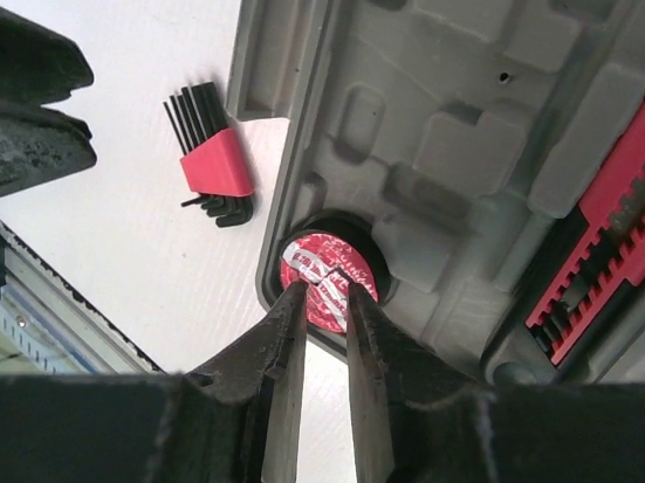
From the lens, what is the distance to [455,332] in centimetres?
16.3

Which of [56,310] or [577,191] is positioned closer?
[577,191]

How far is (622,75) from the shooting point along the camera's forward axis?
10.4 centimetres

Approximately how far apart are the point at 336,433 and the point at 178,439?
0.215 m

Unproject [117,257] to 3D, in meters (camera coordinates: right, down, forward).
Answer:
(-0.121, 0.010, 0.272)

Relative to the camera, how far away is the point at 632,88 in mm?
104

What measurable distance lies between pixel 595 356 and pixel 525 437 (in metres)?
0.117

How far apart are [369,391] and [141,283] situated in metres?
0.227

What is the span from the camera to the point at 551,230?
129 millimetres

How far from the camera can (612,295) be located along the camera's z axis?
0.396 feet

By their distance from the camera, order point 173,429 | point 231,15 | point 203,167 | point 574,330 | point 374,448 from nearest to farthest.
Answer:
point 173,429
point 374,448
point 574,330
point 231,15
point 203,167

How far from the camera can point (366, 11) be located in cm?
13.4

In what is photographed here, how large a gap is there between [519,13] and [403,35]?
0.033 meters

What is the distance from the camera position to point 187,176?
0.682 ft

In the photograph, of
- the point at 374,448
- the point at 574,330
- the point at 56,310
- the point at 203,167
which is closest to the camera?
the point at 374,448

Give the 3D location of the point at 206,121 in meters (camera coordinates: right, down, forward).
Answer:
(-0.048, -0.050, 0.190)

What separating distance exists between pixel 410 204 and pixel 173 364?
202 mm

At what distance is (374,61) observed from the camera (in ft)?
0.457

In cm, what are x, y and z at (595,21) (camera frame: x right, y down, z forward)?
(6.5, -5.2, 10.6)

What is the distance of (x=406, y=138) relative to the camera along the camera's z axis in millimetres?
144

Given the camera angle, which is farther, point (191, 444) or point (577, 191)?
point (577, 191)

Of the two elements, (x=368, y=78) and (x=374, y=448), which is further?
(x=368, y=78)

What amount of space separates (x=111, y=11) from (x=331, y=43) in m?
0.121
